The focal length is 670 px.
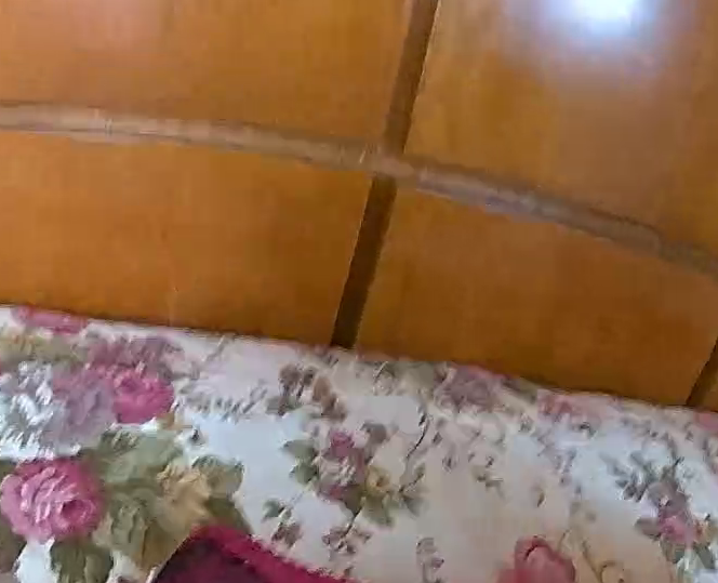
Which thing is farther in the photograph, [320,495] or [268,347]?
[268,347]

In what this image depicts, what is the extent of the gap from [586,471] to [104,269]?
1.263 feet

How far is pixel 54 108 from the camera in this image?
42.9 centimetres

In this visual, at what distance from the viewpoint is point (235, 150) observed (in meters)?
0.469

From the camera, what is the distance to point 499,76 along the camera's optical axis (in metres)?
0.474

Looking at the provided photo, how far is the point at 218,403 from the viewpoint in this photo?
38.9cm

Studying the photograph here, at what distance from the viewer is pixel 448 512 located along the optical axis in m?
0.358

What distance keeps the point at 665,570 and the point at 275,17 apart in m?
0.436

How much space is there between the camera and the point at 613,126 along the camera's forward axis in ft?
1.649

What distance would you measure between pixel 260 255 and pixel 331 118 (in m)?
0.120

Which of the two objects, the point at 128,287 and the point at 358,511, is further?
the point at 128,287

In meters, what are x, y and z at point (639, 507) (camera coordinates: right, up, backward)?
(0.202, -0.134, -0.419)

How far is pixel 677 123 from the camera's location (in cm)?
50.8

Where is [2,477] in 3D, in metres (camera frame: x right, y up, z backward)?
(-0.177, -0.089, -0.289)

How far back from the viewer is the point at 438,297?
54.8 cm

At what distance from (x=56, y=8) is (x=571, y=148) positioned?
15.20 inches

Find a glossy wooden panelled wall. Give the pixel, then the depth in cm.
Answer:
[138,47], 42.3 cm
